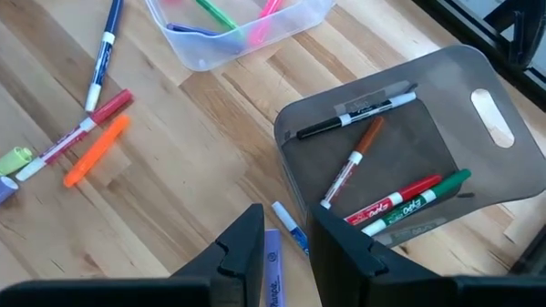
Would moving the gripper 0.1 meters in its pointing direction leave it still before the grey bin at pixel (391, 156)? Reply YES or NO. YES.
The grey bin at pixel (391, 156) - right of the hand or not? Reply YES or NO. YES.
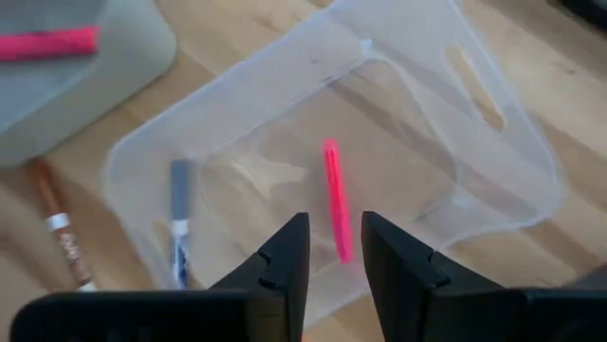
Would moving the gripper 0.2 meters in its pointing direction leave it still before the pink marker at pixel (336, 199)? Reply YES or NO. NO.
